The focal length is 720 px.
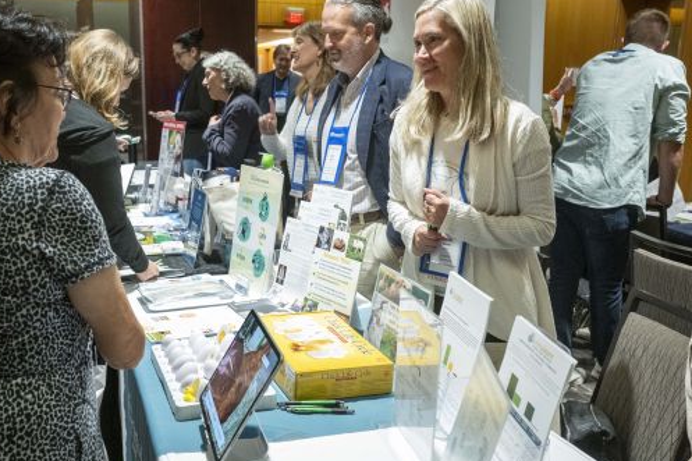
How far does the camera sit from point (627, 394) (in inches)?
65.6

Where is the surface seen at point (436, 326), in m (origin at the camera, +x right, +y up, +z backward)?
(0.14, -0.15, -1.12)

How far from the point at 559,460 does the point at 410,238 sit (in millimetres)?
798

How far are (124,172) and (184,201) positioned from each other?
31.8 inches

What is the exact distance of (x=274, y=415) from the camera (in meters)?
1.27

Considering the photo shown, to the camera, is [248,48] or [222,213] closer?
[222,213]

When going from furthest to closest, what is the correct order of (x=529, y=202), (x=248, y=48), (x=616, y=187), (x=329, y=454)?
1. (x=248, y=48)
2. (x=616, y=187)
3. (x=529, y=202)
4. (x=329, y=454)

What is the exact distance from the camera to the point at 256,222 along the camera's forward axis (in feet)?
6.43

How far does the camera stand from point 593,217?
3.14 metres

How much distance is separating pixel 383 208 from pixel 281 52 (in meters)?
4.79

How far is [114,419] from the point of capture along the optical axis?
2.01 m

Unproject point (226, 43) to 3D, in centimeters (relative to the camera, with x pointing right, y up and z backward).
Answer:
(-102, 157, -613)

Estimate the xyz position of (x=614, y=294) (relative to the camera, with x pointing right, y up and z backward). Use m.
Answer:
(1.12, -0.27, -3.12)

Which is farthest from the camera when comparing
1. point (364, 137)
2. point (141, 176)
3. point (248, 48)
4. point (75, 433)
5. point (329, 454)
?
point (248, 48)

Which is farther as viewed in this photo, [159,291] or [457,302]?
[159,291]

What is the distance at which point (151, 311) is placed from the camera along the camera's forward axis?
180 centimetres

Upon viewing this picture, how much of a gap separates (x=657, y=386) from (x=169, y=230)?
1.92 m

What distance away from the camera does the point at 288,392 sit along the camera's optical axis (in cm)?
134

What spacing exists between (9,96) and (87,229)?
21cm

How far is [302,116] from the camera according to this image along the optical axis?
2697mm

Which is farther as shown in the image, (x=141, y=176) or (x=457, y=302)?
(x=141, y=176)

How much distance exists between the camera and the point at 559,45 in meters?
8.84

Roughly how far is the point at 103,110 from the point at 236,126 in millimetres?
1266
